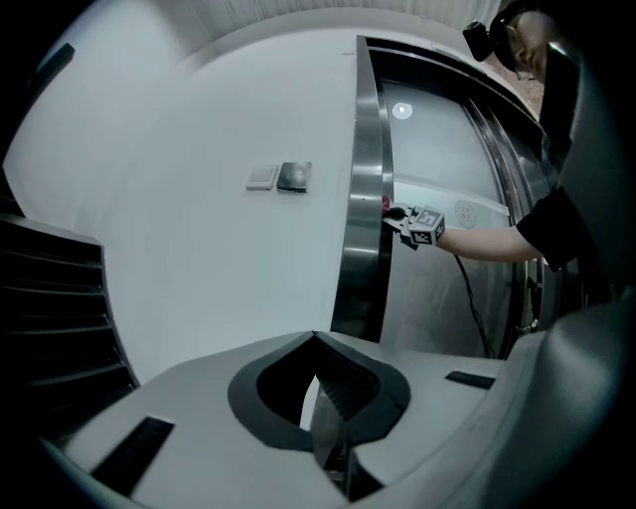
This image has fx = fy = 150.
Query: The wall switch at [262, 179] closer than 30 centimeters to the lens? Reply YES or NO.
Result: NO
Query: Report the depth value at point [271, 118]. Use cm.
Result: Maybe 45.4 centimeters.
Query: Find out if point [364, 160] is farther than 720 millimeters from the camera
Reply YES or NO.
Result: NO
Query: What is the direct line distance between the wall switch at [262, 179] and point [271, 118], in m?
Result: That's roughly 0.306 meters.
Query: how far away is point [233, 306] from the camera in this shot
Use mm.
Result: Point [233, 306] sits about 349 millimeters away.
